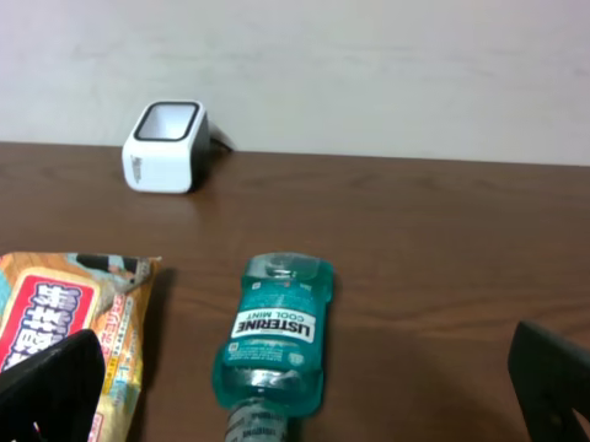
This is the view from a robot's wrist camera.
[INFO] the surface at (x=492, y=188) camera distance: 19.5 inches
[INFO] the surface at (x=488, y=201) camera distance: 18.4 inches
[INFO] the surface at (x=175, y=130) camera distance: 19.2 inches
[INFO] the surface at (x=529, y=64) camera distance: 19.4 inches
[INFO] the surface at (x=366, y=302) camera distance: 13.0 inches
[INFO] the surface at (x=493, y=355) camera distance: 11.1 inches
